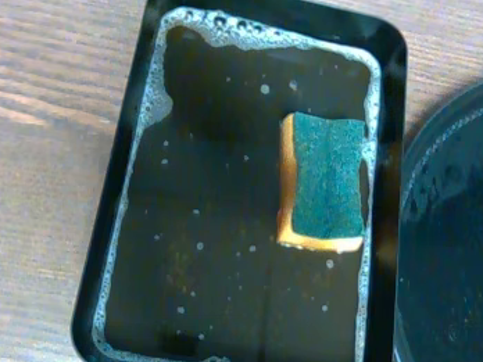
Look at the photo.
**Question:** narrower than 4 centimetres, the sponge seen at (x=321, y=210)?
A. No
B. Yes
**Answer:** A.

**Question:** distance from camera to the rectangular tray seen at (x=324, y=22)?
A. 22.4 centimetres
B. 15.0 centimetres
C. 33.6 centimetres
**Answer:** C.

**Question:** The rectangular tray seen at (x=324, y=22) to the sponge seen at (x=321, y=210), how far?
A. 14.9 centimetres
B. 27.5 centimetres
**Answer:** A.

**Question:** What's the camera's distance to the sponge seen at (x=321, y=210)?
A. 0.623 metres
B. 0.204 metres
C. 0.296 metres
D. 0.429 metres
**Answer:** C.

